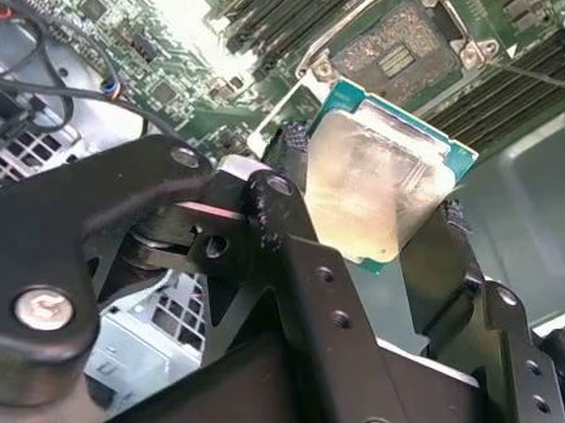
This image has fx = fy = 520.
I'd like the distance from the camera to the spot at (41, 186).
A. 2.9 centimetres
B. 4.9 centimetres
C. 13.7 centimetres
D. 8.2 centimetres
D.
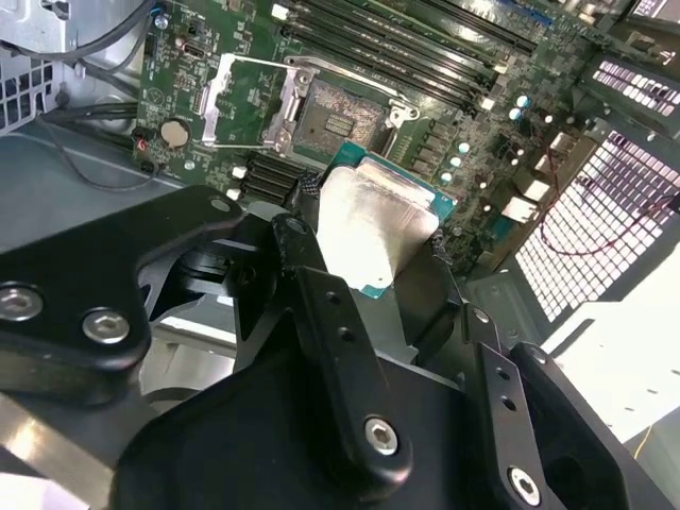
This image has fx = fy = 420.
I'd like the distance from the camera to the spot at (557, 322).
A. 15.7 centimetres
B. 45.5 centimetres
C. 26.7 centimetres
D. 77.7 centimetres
C.
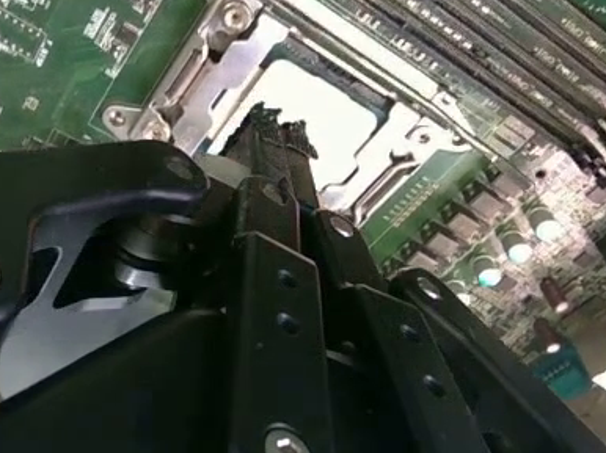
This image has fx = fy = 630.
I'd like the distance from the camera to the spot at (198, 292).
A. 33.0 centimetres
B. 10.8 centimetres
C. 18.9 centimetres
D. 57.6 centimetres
B.
